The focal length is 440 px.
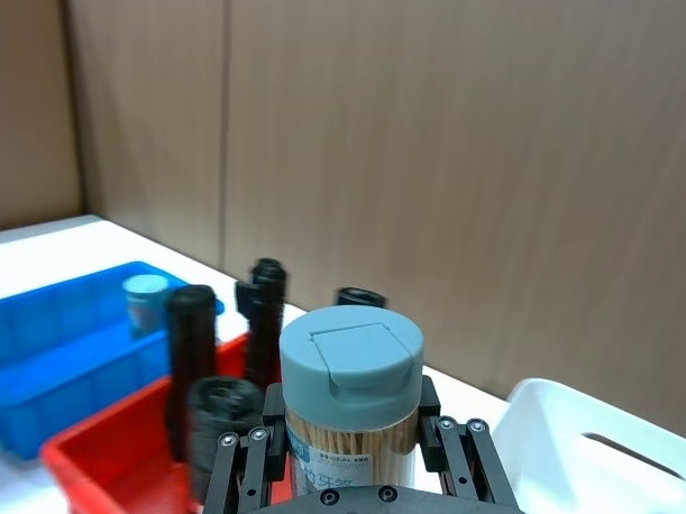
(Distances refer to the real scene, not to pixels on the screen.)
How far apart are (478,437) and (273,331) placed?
32.6 cm

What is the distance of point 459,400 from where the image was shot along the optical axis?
0.54m

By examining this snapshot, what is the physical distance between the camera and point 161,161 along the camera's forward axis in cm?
75.8

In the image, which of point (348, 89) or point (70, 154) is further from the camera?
point (70, 154)

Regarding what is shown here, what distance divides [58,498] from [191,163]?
0.51m

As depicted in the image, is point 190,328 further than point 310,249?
No

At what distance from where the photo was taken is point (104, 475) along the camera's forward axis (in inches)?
14.12

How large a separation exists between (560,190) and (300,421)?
411mm

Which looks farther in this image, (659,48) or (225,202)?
(225,202)

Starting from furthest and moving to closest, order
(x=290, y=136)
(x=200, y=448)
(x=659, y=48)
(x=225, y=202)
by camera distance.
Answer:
1. (x=225, y=202)
2. (x=290, y=136)
3. (x=659, y=48)
4. (x=200, y=448)

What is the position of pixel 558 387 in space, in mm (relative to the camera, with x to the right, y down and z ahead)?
(190, 115, 388)

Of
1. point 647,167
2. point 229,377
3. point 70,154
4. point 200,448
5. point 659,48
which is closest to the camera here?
point 200,448

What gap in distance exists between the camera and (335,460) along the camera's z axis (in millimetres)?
131

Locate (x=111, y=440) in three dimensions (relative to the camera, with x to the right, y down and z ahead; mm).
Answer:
(-188, 150, 355)

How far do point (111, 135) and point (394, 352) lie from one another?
845 mm

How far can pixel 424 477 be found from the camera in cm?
41.8

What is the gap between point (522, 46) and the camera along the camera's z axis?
1.419 ft

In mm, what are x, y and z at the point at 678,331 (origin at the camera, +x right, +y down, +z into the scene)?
(326, 73, 428)

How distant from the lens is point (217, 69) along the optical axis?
0.64 meters

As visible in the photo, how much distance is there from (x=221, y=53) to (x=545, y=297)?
53.7 cm

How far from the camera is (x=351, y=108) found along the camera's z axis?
0.55 m

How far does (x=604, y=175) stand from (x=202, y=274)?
0.60 metres

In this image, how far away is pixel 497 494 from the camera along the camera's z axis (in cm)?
11.9
